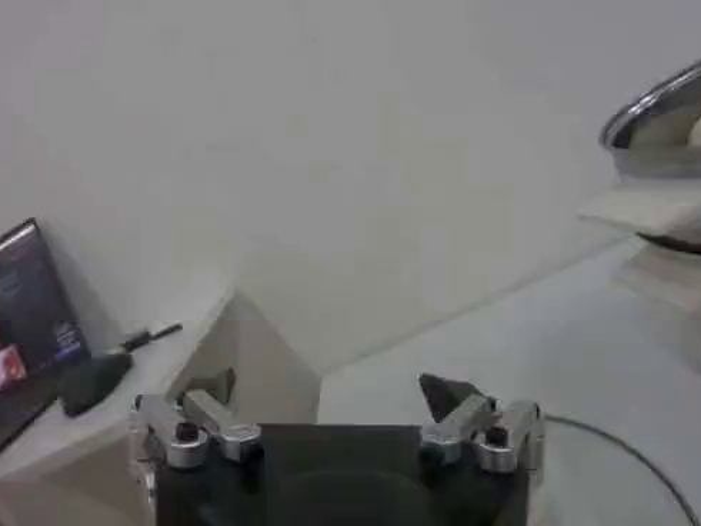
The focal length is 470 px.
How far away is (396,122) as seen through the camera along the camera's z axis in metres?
0.636

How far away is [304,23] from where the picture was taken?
603mm

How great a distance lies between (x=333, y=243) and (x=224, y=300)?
17.7cm

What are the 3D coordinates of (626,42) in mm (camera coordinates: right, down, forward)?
(332, -267, 601)

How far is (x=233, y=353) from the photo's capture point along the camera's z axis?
2.433 feet

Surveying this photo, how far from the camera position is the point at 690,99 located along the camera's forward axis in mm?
424

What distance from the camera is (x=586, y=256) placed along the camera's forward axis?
681mm

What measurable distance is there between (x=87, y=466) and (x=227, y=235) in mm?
501

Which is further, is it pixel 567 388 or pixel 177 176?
pixel 177 176

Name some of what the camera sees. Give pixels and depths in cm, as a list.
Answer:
- table [480,358]: 59.3 cm
- side desk [159,378]: 46.9 cm
- steamer [694,130]: 41.7 cm

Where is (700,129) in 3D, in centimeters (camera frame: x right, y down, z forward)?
(28.6, -11.0, 41.3)

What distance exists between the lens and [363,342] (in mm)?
731

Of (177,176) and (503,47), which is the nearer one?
(503,47)

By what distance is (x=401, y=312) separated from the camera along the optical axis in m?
0.715

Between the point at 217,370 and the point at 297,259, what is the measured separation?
232mm

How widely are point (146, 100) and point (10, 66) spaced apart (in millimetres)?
201

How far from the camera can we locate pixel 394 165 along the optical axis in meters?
0.652

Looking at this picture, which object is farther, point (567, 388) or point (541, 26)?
point (541, 26)
